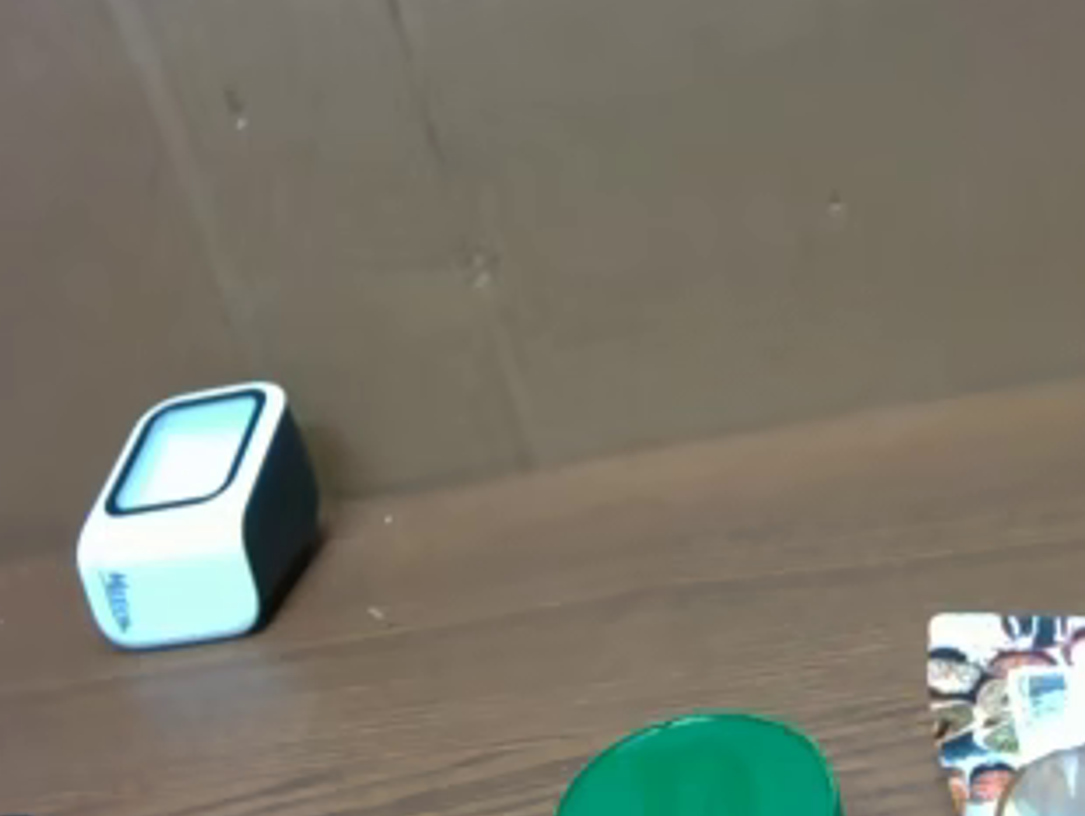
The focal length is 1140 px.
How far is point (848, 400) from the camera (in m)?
0.618
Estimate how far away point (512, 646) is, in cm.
48.6
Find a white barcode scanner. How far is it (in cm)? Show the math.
Pixel: (201, 527)
Endpoints: (83, 536), (315, 497)
Apparent size = sqrt((315 - 83)^2 + (536 - 497)^2) = 235 px
Physical size ≈ 11.3 cm
Distance from the camera = focal length * physical size / apparent size = 1140 * 11.3 / 235 = 54.8 cm
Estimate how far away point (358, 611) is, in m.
0.543
